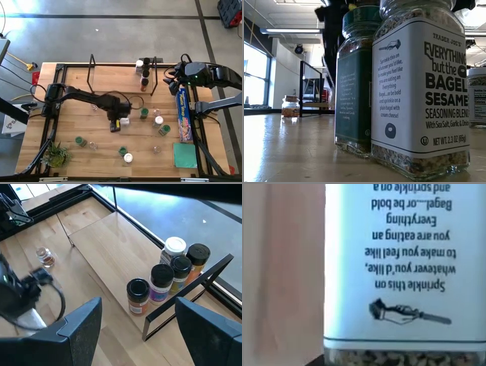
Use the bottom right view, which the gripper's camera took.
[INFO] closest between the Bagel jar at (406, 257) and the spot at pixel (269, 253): The Bagel jar at (406, 257)
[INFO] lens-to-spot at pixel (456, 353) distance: 7.4 centimeters
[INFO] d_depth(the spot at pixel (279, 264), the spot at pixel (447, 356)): 5.6 centimeters
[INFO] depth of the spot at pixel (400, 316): 7.4 centimeters
